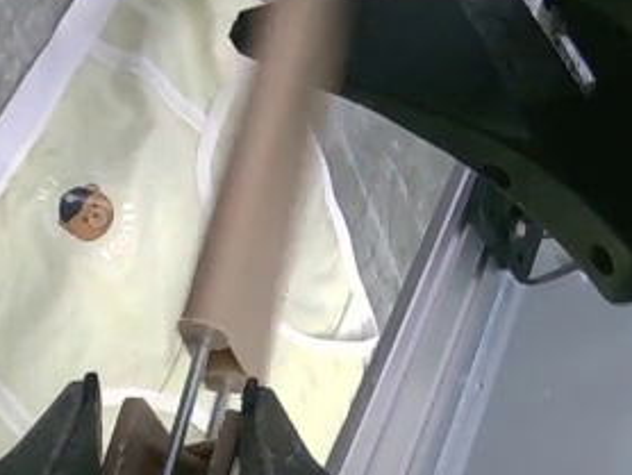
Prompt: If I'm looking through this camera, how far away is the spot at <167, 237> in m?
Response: 0.373m

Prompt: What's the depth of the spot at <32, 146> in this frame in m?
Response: 0.332m

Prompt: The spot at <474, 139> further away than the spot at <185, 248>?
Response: No

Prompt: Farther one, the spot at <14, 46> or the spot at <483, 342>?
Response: The spot at <483, 342>

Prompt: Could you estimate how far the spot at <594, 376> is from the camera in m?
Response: 0.666m

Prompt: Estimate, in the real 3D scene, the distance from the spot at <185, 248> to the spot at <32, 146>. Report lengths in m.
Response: 0.082m

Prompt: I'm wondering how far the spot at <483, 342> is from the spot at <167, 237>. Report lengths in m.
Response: 0.255m

